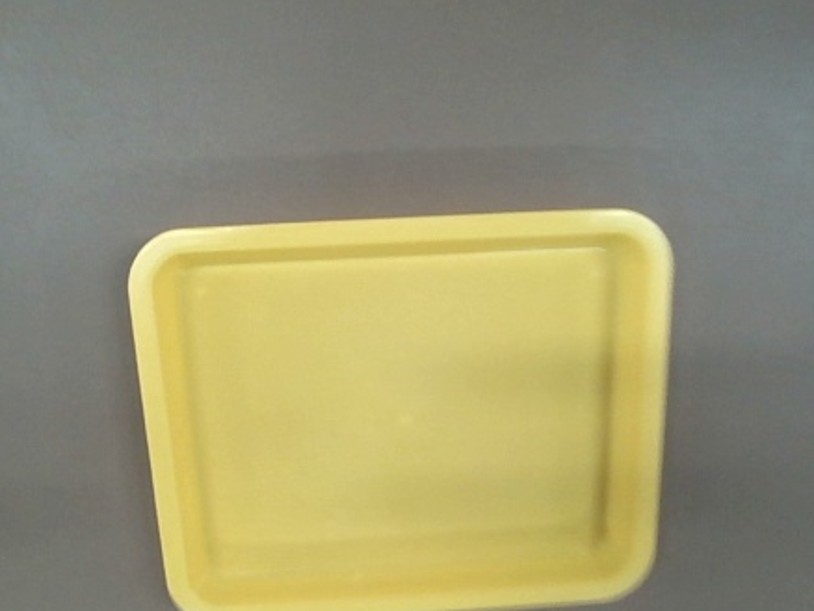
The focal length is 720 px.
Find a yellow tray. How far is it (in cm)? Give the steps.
Position in the image: (173, 585)
Endpoints: (145, 431), (666, 404)
Size in the image = √((666 - 145)² + (431 - 404)²) = 522 px
Real size ≈ 33.8 cm
Depth = focal length · real size / size in the image = 720 · 33.8 / 522 = 46.6 cm
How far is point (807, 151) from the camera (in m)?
0.46
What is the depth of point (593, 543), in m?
0.52
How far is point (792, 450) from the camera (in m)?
0.51
